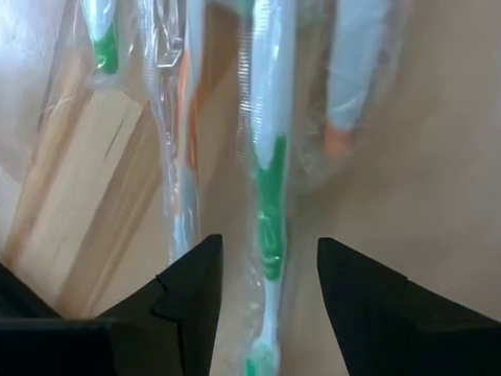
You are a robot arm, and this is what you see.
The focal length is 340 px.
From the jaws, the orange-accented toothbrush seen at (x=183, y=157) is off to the left as seen in the photo.
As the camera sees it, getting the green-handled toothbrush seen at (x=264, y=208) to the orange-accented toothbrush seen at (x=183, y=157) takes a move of 2.9 cm to the left, 1.8 cm up and 1.1 cm forward.
